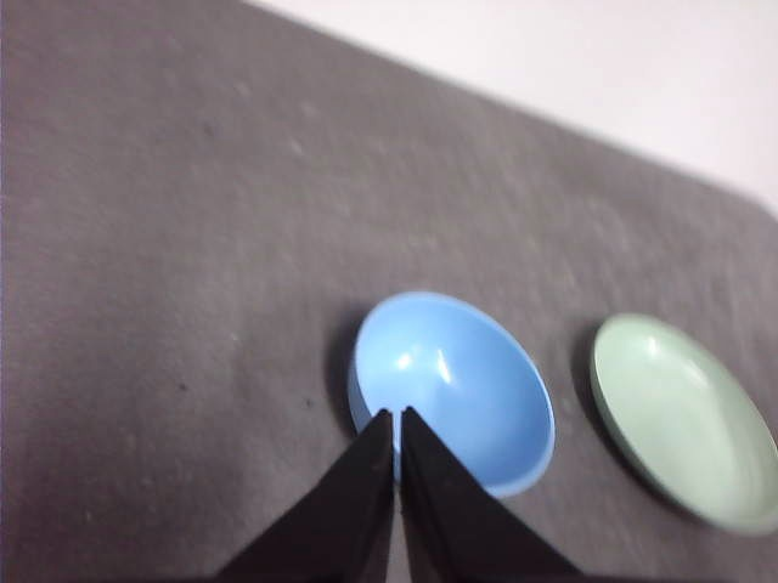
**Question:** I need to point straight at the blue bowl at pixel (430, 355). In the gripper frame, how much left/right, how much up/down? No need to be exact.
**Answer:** right 2 centimetres, then down 11 centimetres

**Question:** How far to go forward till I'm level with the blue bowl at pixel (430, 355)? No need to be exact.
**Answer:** 24 centimetres

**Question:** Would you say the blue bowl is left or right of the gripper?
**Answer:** right

